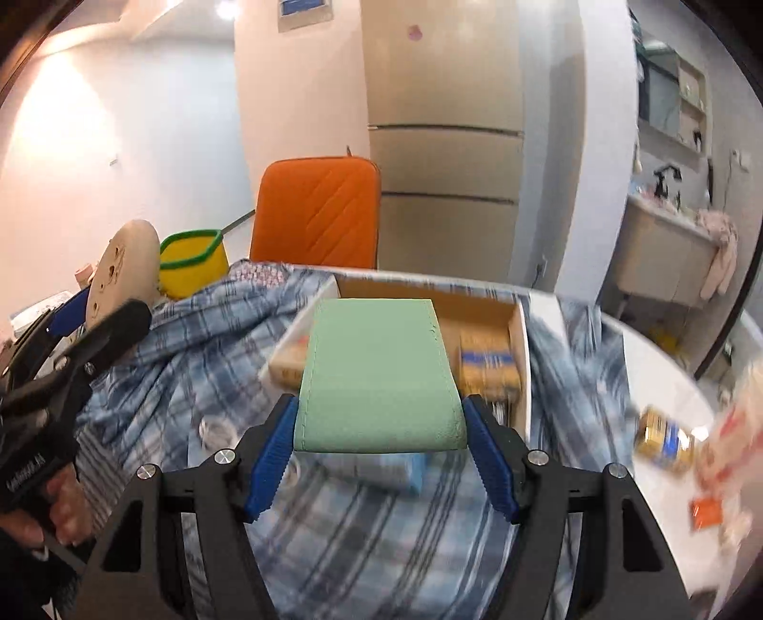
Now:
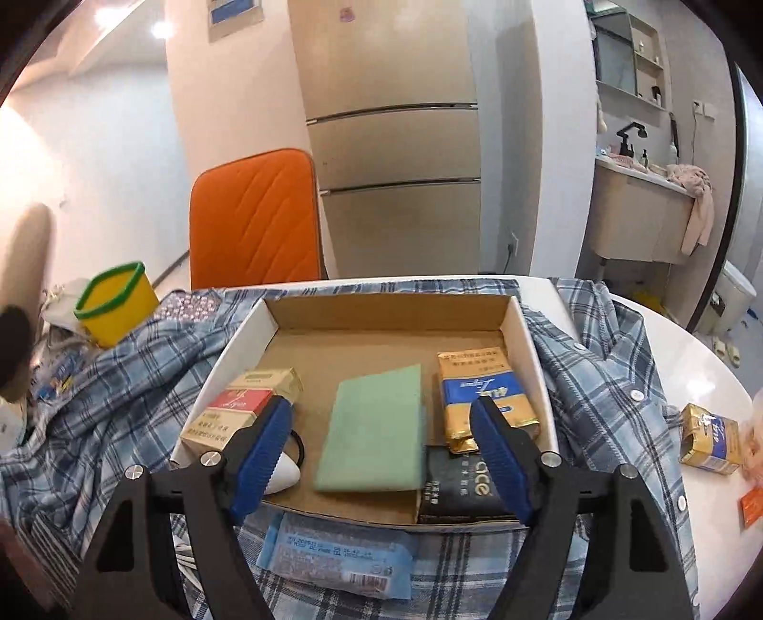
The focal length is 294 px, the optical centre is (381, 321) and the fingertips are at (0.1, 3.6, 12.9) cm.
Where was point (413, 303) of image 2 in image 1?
[447, 300]
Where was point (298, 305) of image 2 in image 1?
[357, 287]
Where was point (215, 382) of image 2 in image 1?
[295, 332]
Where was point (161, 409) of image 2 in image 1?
[238, 349]
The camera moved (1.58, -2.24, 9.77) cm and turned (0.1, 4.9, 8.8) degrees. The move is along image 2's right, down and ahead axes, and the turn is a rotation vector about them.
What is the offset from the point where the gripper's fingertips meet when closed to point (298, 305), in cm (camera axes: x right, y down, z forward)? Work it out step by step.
In image 1: (357, 287)
Lens distortion: too large to triangulate
Depth by eye ~ 27.8 cm
Right of the camera ~ -8.0 cm
Down from the camera ~ -1.5 cm
Offset = (right, down, depth) - fingertips = (-8.0, -1.5, 27.8) - (0.1, 3.6, 12.9) = (-8.1, -5.1, 14.9) cm
If I closed now, would that point be between the fingertips? no
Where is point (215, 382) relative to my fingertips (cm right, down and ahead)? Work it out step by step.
In image 1: (295, 332)
Lens distortion: too large to triangulate
Depth by eye ~ 20.6 cm
Right of the camera ~ -13.4 cm
Down from the camera ~ 4.9 cm
Offset = (right, down, depth) - fingertips = (-13.4, 4.9, 20.6) - (0.1, 3.6, 12.9) = (-13.5, 1.3, 7.7) cm
If I closed now, would that point be between the fingertips? no
